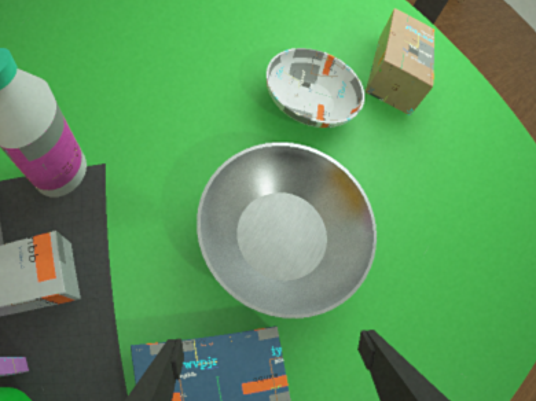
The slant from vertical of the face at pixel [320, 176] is 45°.
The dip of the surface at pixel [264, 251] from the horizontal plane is 0°.
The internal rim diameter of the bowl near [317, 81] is 105 millimeters.
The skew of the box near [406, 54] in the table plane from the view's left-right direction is 68°.
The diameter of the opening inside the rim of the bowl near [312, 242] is 142 millimeters.
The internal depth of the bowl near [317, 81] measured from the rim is 28 millimeters.
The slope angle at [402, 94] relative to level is 90°.
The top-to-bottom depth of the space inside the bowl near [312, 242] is 31 millimeters.
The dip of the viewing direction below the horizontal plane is 64°.
